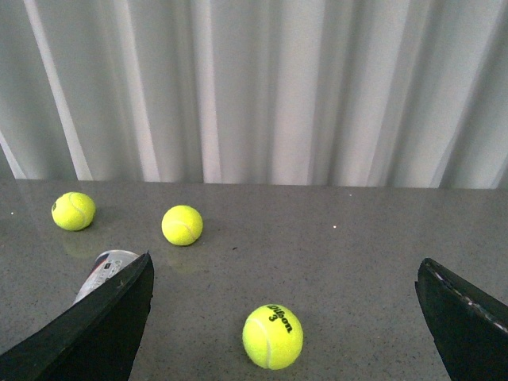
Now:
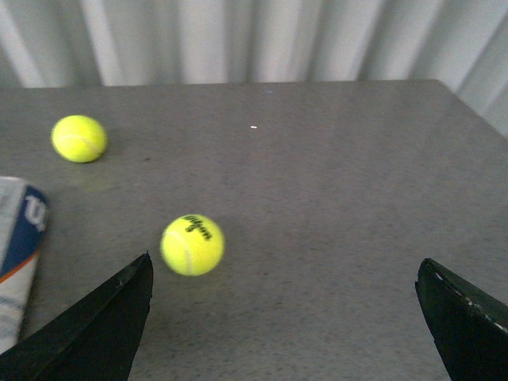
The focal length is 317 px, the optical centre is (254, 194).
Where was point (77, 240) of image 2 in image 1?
[166, 315]
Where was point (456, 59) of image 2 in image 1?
out of view
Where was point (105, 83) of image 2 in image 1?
[206, 181]
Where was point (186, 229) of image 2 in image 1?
[270, 318]
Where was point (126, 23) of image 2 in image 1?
[231, 135]
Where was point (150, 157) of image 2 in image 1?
[237, 247]
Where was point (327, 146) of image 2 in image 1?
[411, 251]
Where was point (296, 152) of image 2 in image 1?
[378, 255]
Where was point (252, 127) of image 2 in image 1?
[334, 226]
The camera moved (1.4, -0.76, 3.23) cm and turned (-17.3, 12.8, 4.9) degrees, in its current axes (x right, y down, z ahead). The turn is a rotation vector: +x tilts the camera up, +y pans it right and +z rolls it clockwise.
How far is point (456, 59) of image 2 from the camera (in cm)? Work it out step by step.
In image 1: out of view, so can't triangulate
Depth by eye: about 74.0 cm
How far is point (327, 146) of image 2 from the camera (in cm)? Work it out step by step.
In image 1: (411, 251)
Lens distortion: small
Without the rotation = (411, 251) rotated by (17.3, -12.8, -4.9) degrees = (330, 144)
Shift in x = 330 - 327 = 3 px, too small to triangulate
Depth by eye: about 56.1 cm
